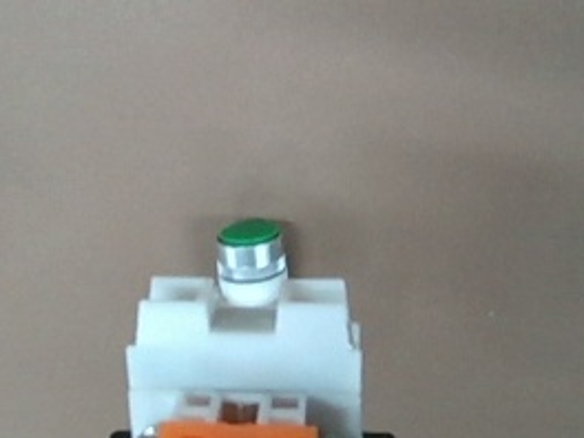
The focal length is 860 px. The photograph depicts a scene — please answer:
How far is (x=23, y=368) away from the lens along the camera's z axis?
38.5cm

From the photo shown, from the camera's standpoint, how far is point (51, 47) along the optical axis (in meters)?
0.339

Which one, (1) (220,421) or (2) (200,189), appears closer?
(1) (220,421)

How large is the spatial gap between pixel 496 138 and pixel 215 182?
4.54 inches

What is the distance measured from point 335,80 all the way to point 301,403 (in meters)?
0.211

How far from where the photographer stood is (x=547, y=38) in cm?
32.8

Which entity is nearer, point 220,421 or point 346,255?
point 220,421

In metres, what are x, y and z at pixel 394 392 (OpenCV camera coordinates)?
(0.045, 0.076, 0.380)

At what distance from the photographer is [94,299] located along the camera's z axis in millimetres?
373

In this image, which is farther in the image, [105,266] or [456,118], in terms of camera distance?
[105,266]

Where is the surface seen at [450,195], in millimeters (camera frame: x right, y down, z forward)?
(65, -10, 350)

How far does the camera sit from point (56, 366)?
1.260ft

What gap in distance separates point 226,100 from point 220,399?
0.211 metres

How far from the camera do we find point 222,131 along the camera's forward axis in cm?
34.7

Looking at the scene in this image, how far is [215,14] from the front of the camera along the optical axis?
332 millimetres

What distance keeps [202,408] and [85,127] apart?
226mm

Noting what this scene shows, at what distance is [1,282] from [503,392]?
8.81 inches

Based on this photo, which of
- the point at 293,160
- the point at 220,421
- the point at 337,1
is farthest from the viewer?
the point at 293,160

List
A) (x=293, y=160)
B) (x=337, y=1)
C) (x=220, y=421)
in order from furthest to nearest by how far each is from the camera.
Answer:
(x=293, y=160) > (x=337, y=1) > (x=220, y=421)

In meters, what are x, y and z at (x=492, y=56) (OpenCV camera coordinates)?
(0.078, -0.064, 0.332)

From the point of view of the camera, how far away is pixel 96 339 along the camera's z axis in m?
0.379

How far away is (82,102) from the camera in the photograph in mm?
345

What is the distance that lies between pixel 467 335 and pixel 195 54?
16.5cm
